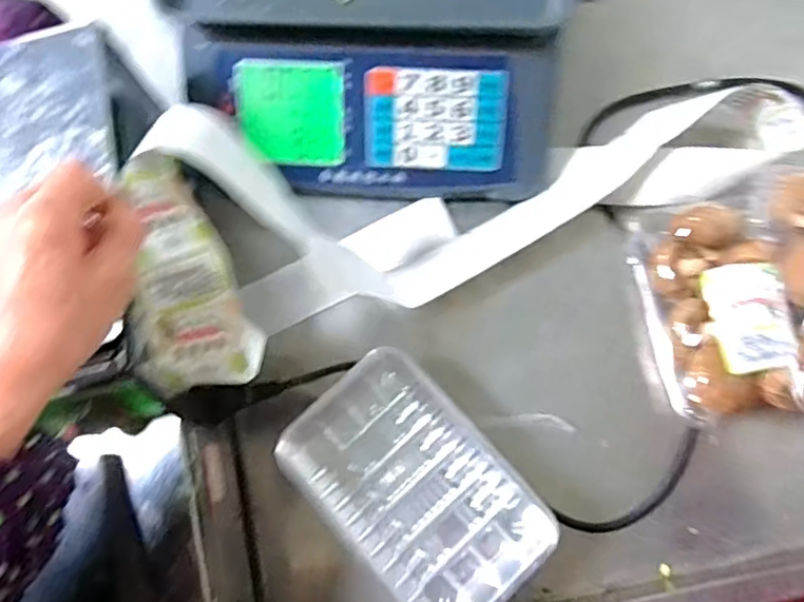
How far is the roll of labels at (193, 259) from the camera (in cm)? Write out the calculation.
Opposite edges: (158, 152), (199, 387)
True size: about 14.0 cm
Size in pixels = sqrt((199 - 158)^2 + (387 - 152)^2) = 239 px
Focal length: about 630 px
Distance from the camera = focal length * true size / size in pixels = 630 * 14.0 / 239 = 36.9 cm
